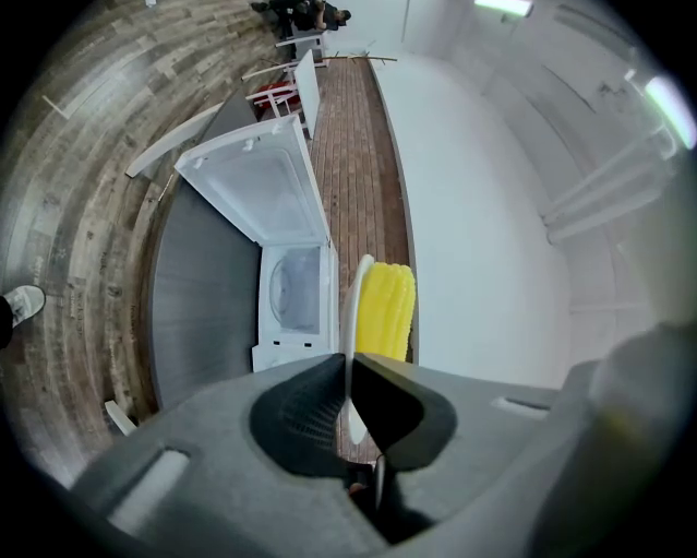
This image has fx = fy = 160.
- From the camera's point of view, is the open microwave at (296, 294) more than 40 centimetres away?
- Yes
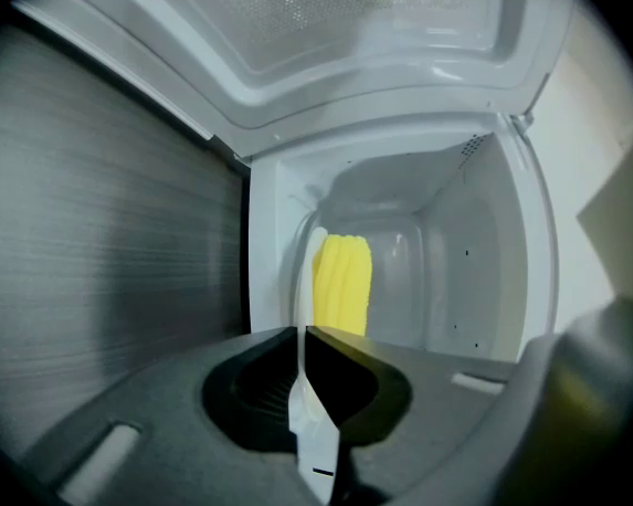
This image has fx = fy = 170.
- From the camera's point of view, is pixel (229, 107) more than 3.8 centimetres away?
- Yes
